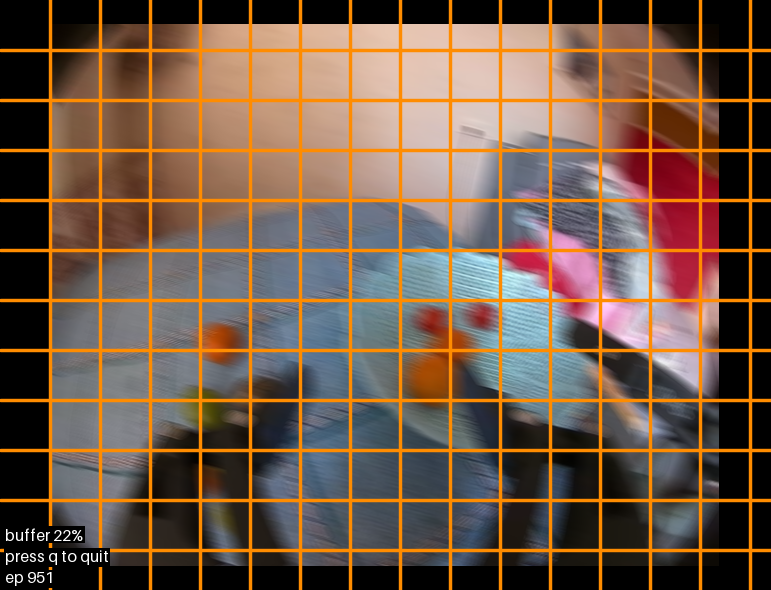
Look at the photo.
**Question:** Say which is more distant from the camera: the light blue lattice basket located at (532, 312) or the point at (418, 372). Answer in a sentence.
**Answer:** Measured from the camera, the farther of the light blue lattice basket located at (532, 312) and the point at (418, 372) is the light blue lattice basket located at (532, 312).

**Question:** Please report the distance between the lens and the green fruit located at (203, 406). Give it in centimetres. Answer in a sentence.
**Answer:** The z-distance from the camera to the green fruit located at (203, 406) is 14.6 centimetres.

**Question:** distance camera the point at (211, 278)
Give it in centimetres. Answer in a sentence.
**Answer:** The scene depth at the point at (211, 278) is 28.3 centimetres.

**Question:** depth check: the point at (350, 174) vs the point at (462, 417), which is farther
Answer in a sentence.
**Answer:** Comparing the point at (350, 174) with the point at (462, 417), the object at greater depth is the point at (350, 174).

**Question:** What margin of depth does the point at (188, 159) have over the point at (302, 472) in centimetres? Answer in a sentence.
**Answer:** Depth-wise, the point at (188, 159) exceeds the point at (302, 472) by 53.7 centimetres.

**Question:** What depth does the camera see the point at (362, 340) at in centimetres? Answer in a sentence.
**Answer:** The range from the camera to the point at (362, 340) is 18.9 centimetres.

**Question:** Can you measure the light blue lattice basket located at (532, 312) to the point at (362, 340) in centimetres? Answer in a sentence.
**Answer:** As the crow flies, the light blue lattice basket located at (532, 312) to the point at (362, 340) is 18.4 centimetres.

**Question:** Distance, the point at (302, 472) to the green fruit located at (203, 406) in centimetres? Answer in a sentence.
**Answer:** The actual distance between the point at (302, 472) and the green fruit located at (203, 406) is close to 8.9 centimetres.

